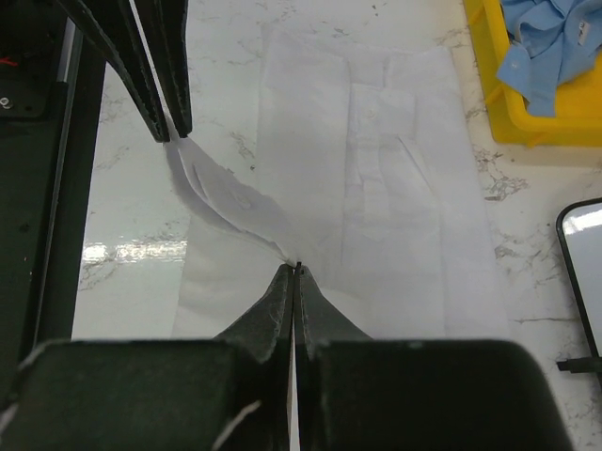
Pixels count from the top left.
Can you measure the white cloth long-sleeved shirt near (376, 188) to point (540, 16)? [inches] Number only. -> 11.6
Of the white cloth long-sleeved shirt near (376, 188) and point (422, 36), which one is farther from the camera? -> point (422, 36)
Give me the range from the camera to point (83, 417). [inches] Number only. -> 1.2
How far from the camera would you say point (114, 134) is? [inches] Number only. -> 15.3
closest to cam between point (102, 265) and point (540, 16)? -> point (102, 265)
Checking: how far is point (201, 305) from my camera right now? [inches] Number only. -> 13.6
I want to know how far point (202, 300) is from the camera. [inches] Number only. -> 13.6
